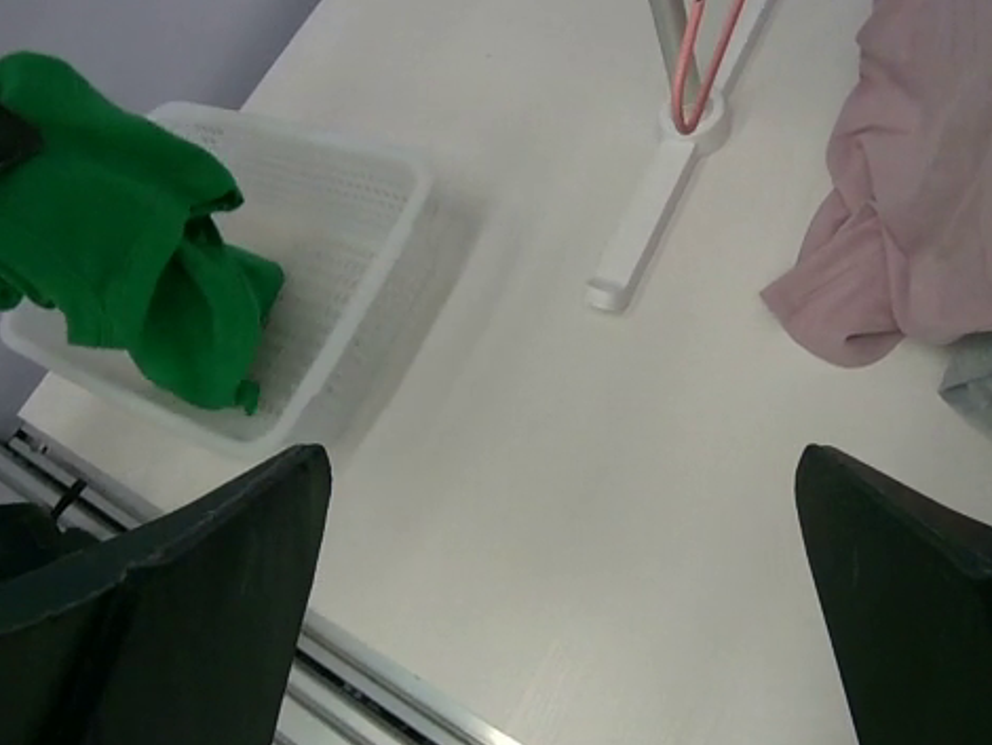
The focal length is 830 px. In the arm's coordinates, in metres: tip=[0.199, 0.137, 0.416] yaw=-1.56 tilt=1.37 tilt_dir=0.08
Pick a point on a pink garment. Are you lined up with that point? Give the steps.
Pink garment: at (952, 224)
Where the gripper would land if lowered straight down: (779, 693)
Gap right in the image: about 0.132 m
Gap up in the image: about 0.222 m
Image right, in the arm's axes = (cos(yaw), sin(yaw)) = (cos(-1.56), sin(-1.56)) = (0.011, -1.000)
Image up, in the arm's axes = (-sin(yaw), cos(yaw)) = (1.000, 0.011)
Move = gap right * image right + gap up * image up = 0.132 * (0.011, -1.000) + 0.222 * (1.000, 0.011) = (0.223, -0.130) m
New position = tip + move = (0.199, 0.137) + (0.223, -0.130) = (0.422, 0.007) m
Distance to move = sqrt(0.223^2 + (-0.130)^2) = 0.258 m
Lined up (within 0.02 m)? 0.258 >= 0.02, so no
